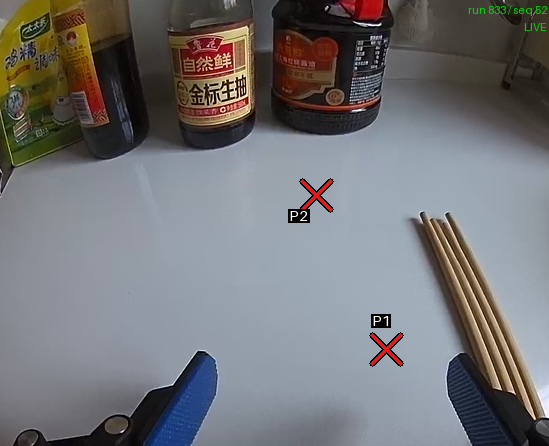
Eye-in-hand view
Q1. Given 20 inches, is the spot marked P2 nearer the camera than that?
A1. Yes

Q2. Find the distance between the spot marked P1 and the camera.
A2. Somewhere near 6.0 inches.

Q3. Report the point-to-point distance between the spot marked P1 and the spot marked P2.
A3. About 4.6 inches, straight-line.

